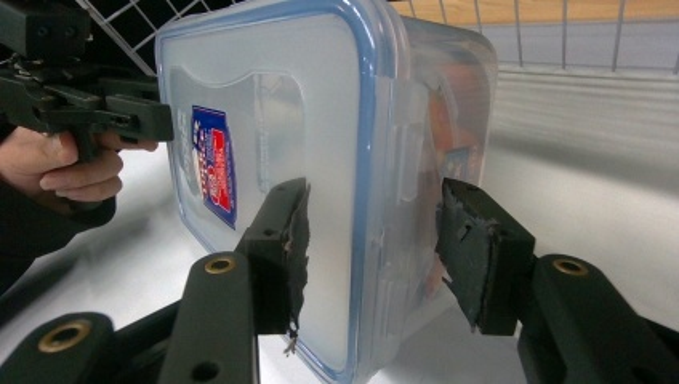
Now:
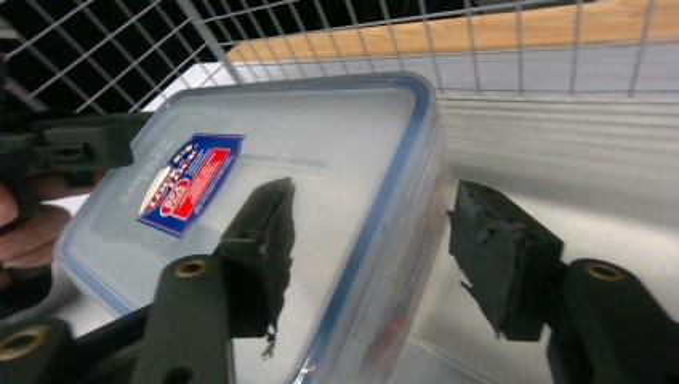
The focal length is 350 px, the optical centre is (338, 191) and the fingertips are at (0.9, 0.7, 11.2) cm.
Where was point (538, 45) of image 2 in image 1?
[642, 18]
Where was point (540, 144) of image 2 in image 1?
[628, 124]
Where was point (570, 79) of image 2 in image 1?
[674, 56]
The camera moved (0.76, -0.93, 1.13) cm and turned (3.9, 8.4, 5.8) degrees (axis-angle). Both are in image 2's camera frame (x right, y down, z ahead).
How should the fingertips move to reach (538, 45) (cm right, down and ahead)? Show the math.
In image 1: (642, 18)
Lens distortion: small
Corrected for the turn = (642, 18) rotated by (-3.9, -8.4, -5.8) degrees = (540, 39)
Parallax in y = 39 − 45 = -6 px, too small to triangulate
Estimated depth ≈ 24.8 cm
Right of the camera ≈ 14.4 cm
Down from the camera ≈ -10.5 cm
From the fingertips = (right, down, depth) − fingertips = (14.4, -10.5, 24.8) − (0.9, 0.7, 11.2) = (13.5, -11.2, 13.6) cm
Between the fingers? no
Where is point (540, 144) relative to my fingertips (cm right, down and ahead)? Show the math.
In image 1: (628, 124)
Lens distortion: small
Corrected for the turn = (628, 124) rotated by (-3.9, -8.4, -5.8) degrees = (542, 130)
Parallax in y = 130 − 144 = -14 px
Pixels from centre = 130 − 191 = -61 px
Depth = (focal length × move down − pixels from centre × move ahead) / parallax = (350 × (-0.93) − (-61) × 1.13) / (-14) = (-325.5 − (-68.93)) / (-14) = -256.57 / (-14) = 18.3 cm
Right of the camera = (x − centre x) × depth / focal length = (540 − 338) × 18.3 / 350 = 10.6 cm
Down from the camera = (y − centre y) × depth / focal length = (144 − 191) × 18.3 / 350 = -2.5 cm
From the fingertips = (right, down, depth) − fingertips = (10.6, -2.5, 18.3) − (0.9, 0.7, 11.2) = (9.7, -3.2, 7.1) cm
Between the fingers? no
